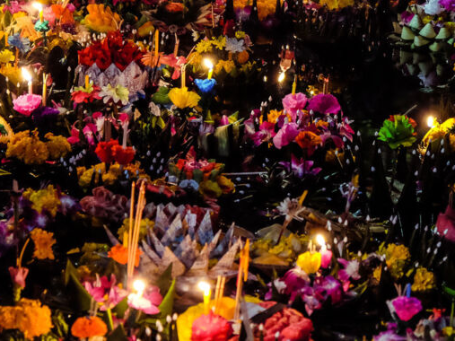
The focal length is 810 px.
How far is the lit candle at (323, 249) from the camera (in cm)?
306.6
